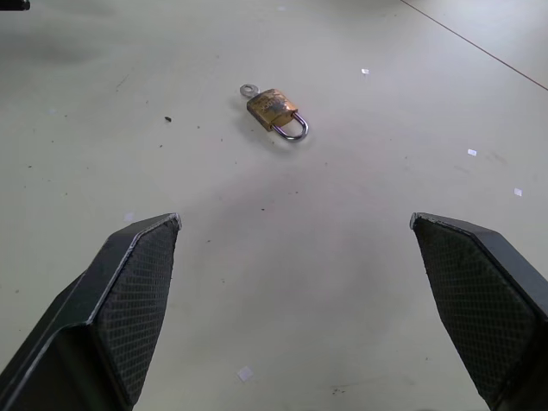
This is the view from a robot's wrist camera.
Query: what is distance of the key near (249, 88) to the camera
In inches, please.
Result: Approx. 8.7 inches
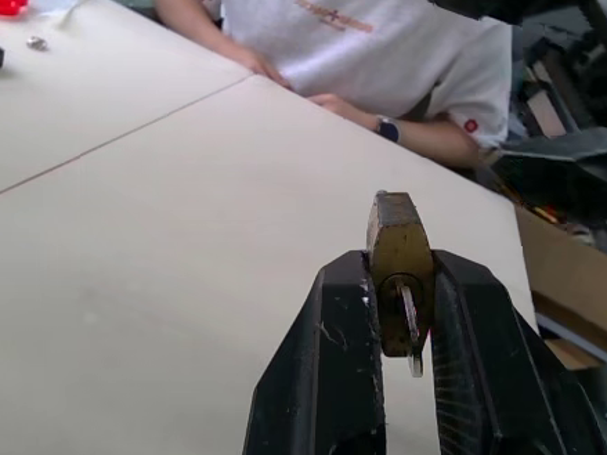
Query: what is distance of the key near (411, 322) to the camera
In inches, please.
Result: Approx. 3.4 inches
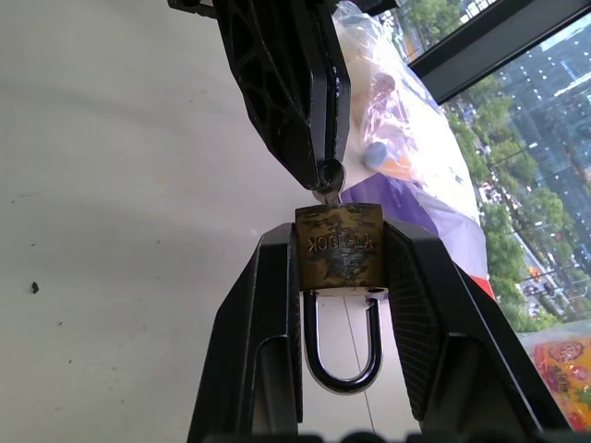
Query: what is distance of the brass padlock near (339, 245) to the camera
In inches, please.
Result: Approx. 3.7 inches
